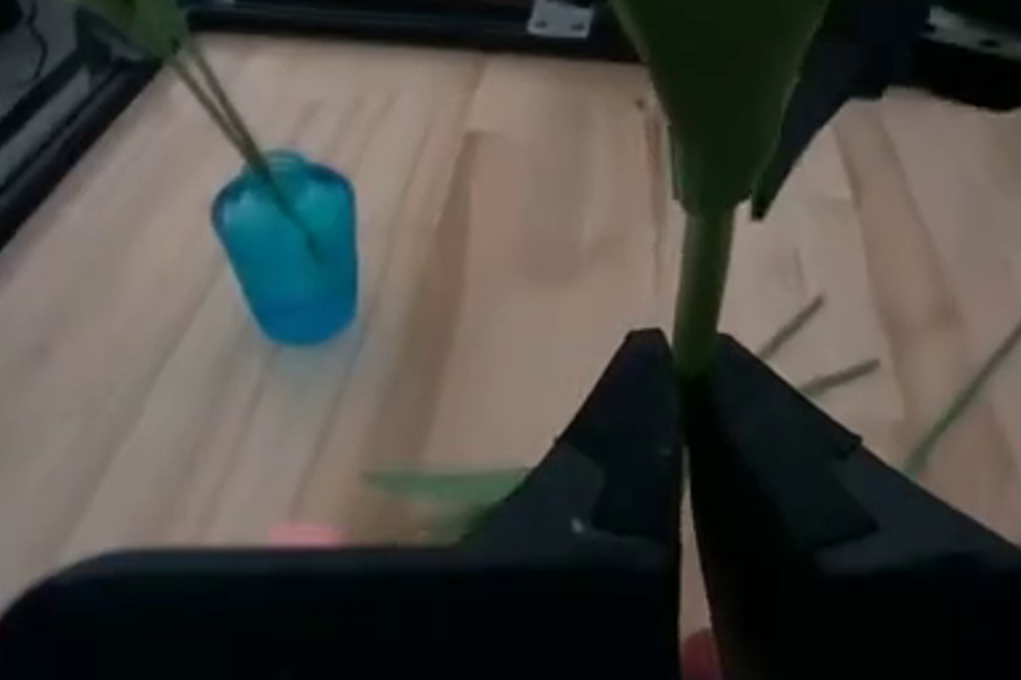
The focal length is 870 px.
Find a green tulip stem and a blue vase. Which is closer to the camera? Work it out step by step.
Green tulip stem: at (707, 238), depth ≈ 9.4 cm
Blue vase: at (294, 273), depth ≈ 44.5 cm
Comparison: 9.4 < 44.5
Closer to the camera: green tulip stem
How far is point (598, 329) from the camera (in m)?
0.492
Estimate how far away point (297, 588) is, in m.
0.034
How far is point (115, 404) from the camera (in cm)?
43.0
